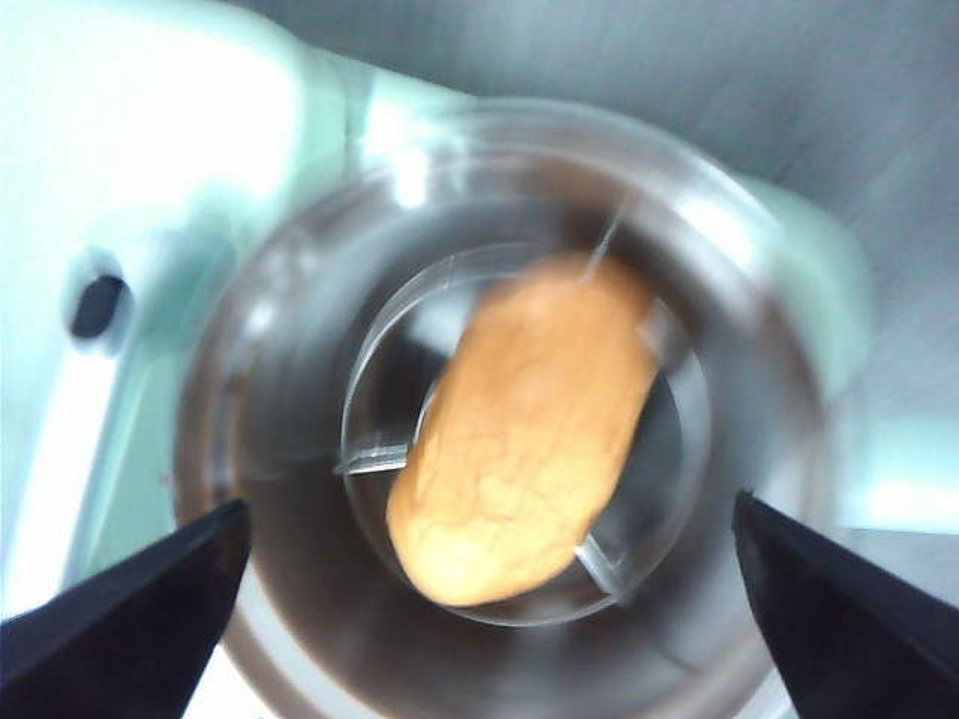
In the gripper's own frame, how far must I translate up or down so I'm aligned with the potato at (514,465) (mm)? 24 millimetres down
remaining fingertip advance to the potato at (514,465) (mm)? 61 millimetres
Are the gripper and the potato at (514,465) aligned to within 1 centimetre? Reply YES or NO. NO
